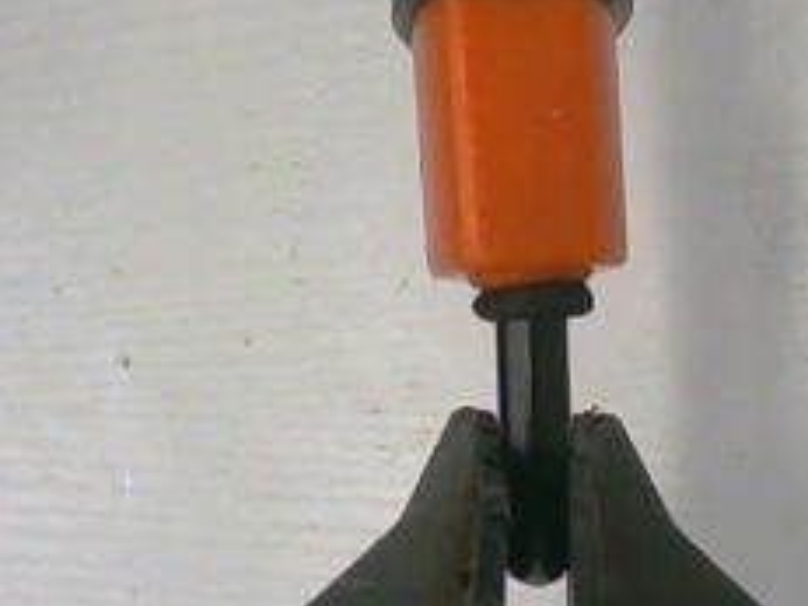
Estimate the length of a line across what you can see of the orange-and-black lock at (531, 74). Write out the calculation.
Physical span ≈ 1.7 cm
Endpoints: (417, 77), (612, 73)
Span in the image = sqrt((612 - 417)^2 + (77 - 73)^2) = 195 px
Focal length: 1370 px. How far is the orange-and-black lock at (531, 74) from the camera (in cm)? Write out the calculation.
Distance = focal length * physical span / span in the image = 1370 * 1.7 / 195 = 11.9 cm
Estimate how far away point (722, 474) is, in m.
0.256
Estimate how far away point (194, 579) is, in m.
0.284
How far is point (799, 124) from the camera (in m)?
0.257
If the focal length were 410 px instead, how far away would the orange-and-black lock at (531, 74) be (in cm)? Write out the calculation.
Distance = focal length * physical span / span in the image = 410 * 1.7 / 195 = 3.6 cm
